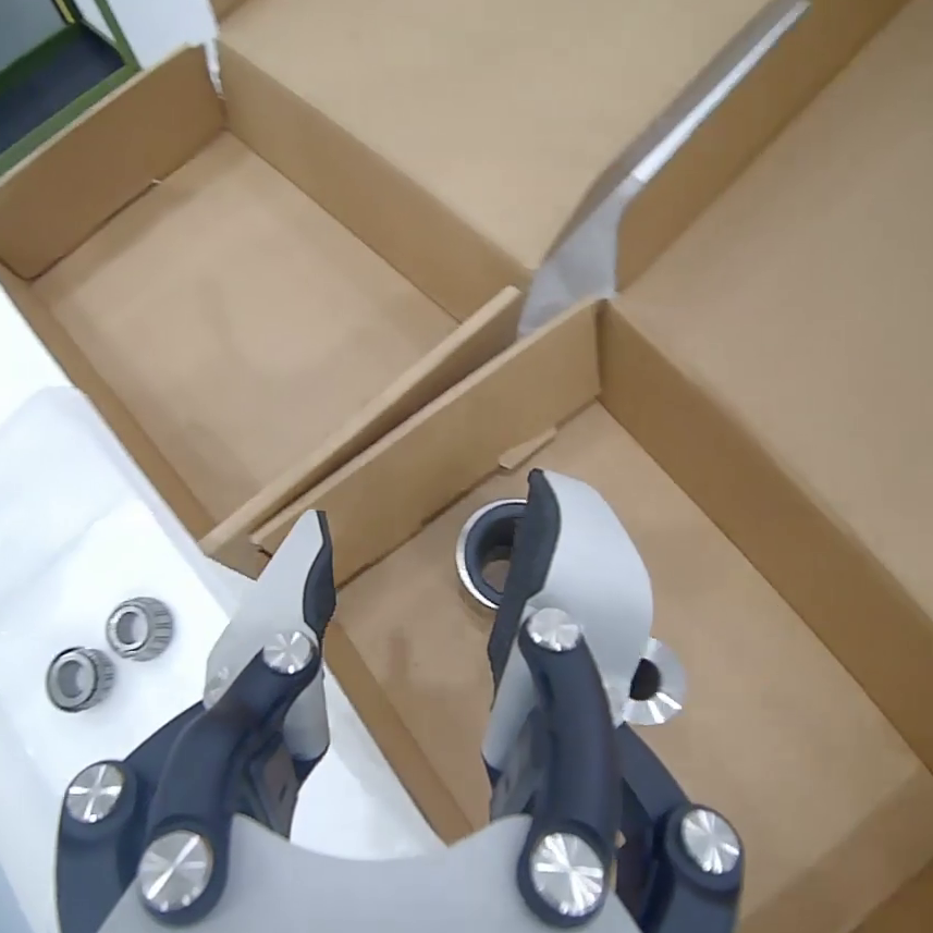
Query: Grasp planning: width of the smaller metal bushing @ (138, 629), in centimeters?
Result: about 3.9 centimeters
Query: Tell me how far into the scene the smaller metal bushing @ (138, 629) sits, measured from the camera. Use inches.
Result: about 12.2 inches
